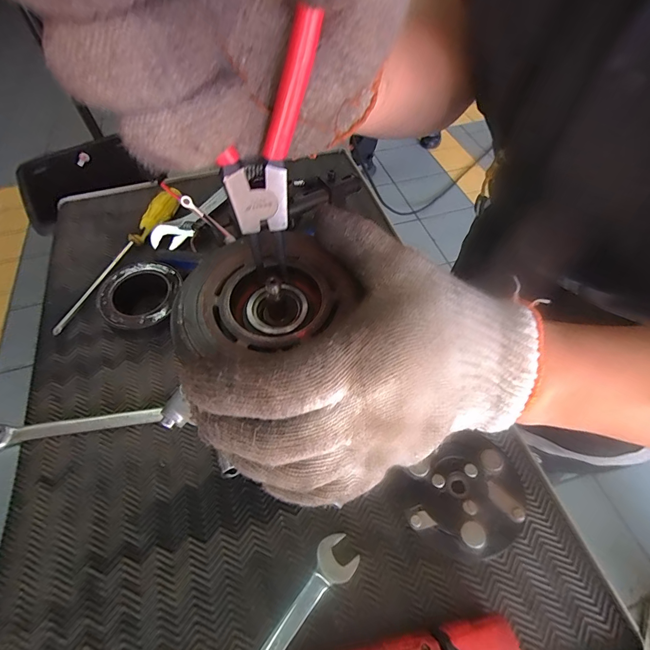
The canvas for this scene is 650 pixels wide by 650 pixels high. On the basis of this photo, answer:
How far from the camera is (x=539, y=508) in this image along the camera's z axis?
31.1cm

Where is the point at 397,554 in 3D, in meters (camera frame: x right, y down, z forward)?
(0.059, 0.185, 0.299)

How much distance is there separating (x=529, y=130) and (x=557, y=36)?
0.045 meters

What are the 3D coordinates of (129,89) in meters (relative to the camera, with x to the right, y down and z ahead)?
(-0.058, -0.070, 0.109)

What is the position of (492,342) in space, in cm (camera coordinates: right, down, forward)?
(8.0, 0.8, 17.6)

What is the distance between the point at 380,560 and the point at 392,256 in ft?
0.812

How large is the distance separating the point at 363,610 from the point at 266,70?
343 mm

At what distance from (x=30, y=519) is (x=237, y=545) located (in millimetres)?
178

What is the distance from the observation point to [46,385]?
1.264ft

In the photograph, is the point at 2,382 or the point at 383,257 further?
the point at 2,382

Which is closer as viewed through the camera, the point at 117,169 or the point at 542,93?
the point at 542,93

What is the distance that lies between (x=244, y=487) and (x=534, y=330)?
0.882 ft

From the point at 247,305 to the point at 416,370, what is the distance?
0.336ft

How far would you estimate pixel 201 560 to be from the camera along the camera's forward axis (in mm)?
292

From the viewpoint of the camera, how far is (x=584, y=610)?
10.80 inches

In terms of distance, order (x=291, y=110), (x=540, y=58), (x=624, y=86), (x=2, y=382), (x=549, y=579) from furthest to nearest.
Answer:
(x=2, y=382), (x=549, y=579), (x=540, y=58), (x=624, y=86), (x=291, y=110)

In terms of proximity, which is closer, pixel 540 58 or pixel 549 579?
pixel 540 58

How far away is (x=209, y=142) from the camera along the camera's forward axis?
0.420ft

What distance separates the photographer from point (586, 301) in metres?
0.312

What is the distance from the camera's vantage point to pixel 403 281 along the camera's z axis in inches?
7.21

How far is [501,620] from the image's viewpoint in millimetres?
253

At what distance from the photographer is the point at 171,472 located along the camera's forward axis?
0.338 meters

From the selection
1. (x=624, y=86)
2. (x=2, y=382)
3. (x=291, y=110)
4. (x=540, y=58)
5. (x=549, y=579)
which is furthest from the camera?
(x=2, y=382)
